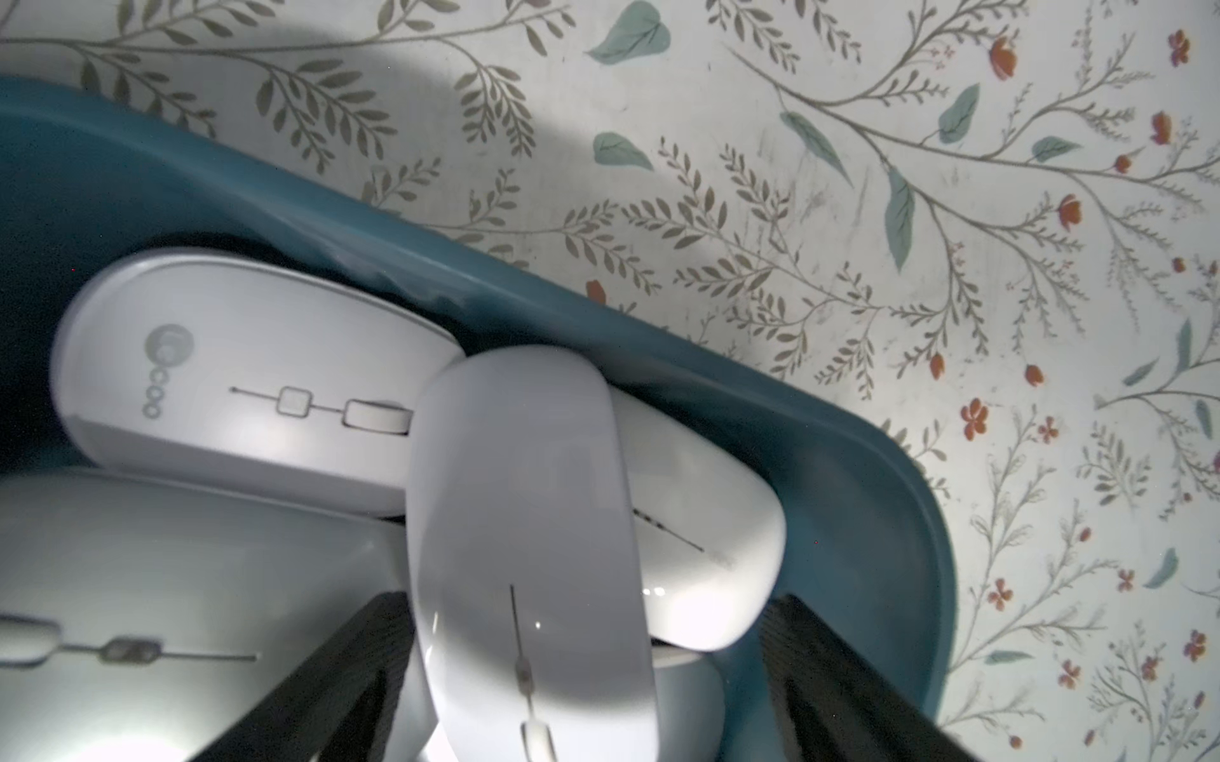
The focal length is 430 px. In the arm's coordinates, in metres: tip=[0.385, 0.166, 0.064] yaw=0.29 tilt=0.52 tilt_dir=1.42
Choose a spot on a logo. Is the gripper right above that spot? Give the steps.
Logo: at (169, 345)
Going straight down, the gripper lands at: (594, 616)
Offset right in the image: about -0.094 m
Offset up in the image: about 0.055 m
Image right, in the arm's axes = (cos(yaw), sin(yaw)) = (cos(0.29), sin(0.29)) = (0.958, 0.286)
Image up, in the arm's axes = (-sin(yaw), cos(yaw)) = (-0.286, 0.958)
Move = offset right * image right + offset up * image up = -0.094 * (0.958, 0.286) + 0.055 * (-0.286, 0.958) = (-0.106, 0.026) m
New position = tip + move = (0.385, 0.166) + (-0.106, 0.026) = (0.279, 0.192) m
Length of the move = sqrt((-0.106)^2 + 0.026^2) = 0.109 m
Lined up (within 0.02 m)? 0.109 >= 0.02, so no
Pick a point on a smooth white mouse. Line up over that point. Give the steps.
Smooth white mouse: at (528, 515)
Going straight down, the gripper lands at: (594, 616)
Offset right in the image: about -0.015 m
Offset up in the image: about 0.021 m
Image right, in the arm's axes = (cos(yaw), sin(yaw)) = (cos(0.29), sin(0.29)) = (0.958, 0.286)
Image up, in the arm's axes = (-sin(yaw), cos(yaw)) = (-0.286, 0.958)
Move = offset right * image right + offset up * image up = -0.015 * (0.958, 0.286) + 0.021 * (-0.286, 0.958) = (-0.020, 0.016) m
New position = tip + move = (0.385, 0.166) + (-0.020, 0.016) = (0.365, 0.182) m
Length of the move = sqrt((-0.020)^2 + 0.016^2) = 0.026 m
Lined up before the move (within 0.02 m)? 0.026 >= 0.02, so no
